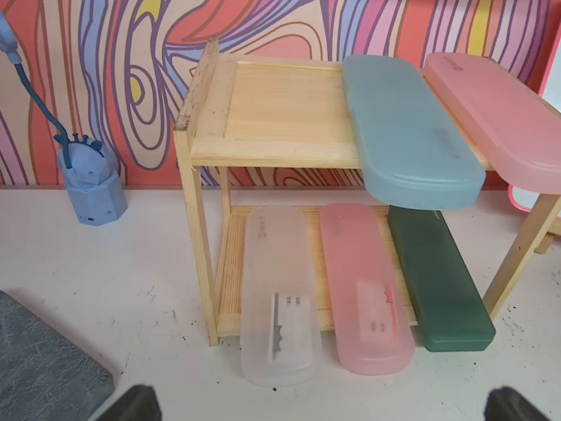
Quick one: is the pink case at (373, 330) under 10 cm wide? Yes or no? Yes.
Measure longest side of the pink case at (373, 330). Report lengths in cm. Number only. 20.5
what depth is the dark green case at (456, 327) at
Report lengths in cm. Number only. 36.4
